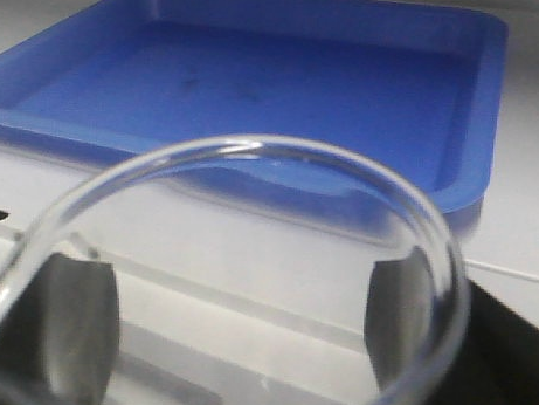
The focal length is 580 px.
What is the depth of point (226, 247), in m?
0.265
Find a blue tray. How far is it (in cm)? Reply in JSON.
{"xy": [159, 64], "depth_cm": 45.9}
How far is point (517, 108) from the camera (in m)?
0.388
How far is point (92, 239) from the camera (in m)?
0.113
